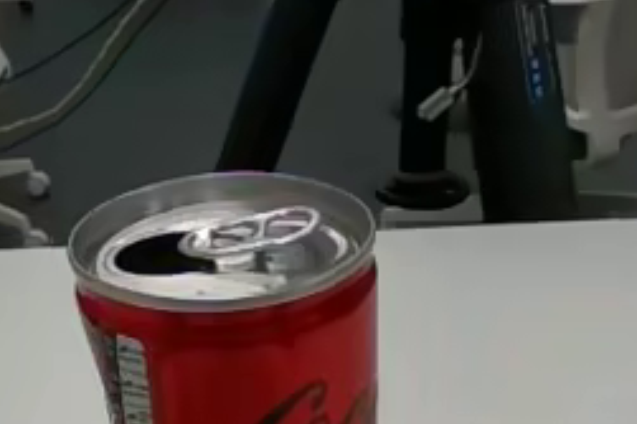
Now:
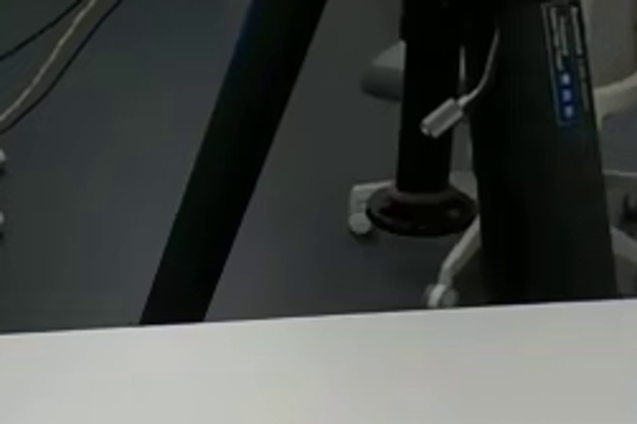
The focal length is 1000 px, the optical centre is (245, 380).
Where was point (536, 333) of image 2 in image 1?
[486, 243]
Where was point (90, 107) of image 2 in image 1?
[131, 136]
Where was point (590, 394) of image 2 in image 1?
[522, 281]
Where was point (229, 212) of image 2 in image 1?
hidden
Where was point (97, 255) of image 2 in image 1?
hidden
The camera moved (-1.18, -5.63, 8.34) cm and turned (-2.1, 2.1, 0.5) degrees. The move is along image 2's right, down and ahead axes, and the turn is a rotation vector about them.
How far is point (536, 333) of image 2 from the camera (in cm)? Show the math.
Match in image 1: (486, 243)
Lens distortion: small
Without the rotation = (486, 243) rotated by (2.1, -2.1, -0.5) degrees = (447, 205)
Parallax in y = 205 - 333 = -128 px
Pixels from centre = 205 - 380 = -175 px
Depth = (focal length * move down - pixels from centre * move ahead) / parallax = (1000 * (-5.63) - (-175) * 8.34) / (-128) = (-5630 - (-1459.5)) / (-128) = -4170.5 / (-128) = 32.6 cm
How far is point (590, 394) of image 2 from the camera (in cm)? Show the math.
Match in image 1: (522, 281)
Lens distortion: small
Without the rotation = (522, 281) rotated by (2.1, -2.1, -0.5) degrees = (483, 243)
Parallax in y = 243 - 394 = -151 px
Pixels from centre = 243 - 380 = -137 px
Depth = (focal length * move down - pixels from centre * move ahead) / parallax = (1000 * (-5.63) - (-137) * 8.34) / (-151) = (-5630 - (-1142.58)) / (-151) = -4487.42 / (-151) = 29.7 cm
